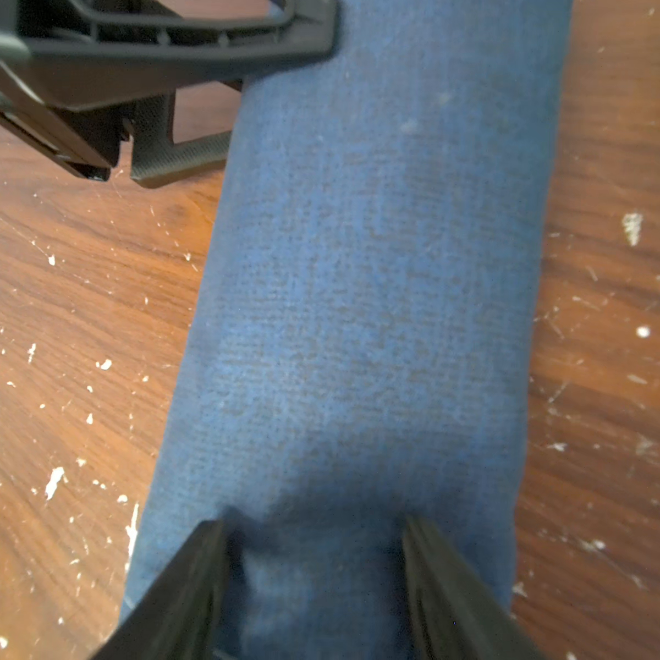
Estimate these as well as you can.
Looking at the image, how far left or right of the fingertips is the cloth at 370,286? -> 21 mm to the right
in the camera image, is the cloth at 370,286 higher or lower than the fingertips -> higher
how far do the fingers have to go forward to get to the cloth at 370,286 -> 28 mm
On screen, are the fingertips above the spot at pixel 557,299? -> no
